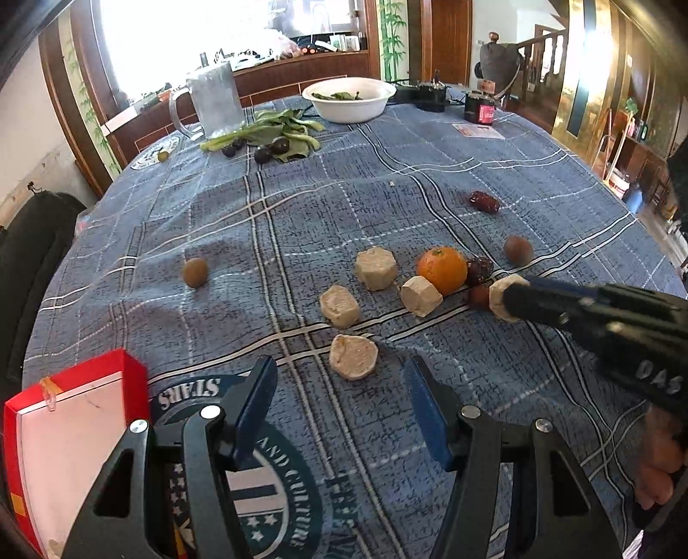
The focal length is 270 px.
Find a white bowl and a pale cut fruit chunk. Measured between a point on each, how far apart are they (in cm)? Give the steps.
White bowl: pixel (373, 92), depth ≈ 36.0 cm
Pale cut fruit chunk: pixel (352, 354), depth ≈ 13.7 cm
Offset in the image plane ≈ 37.8 cm
Depth offset = 36.0 - 13.7 = 22.3 cm
Distance = √(offset in the image plane² + depth offset²) = √(37.8² + 22.3²) = 43.9 cm
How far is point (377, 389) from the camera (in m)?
0.136
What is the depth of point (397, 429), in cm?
12.2
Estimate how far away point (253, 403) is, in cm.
8.3
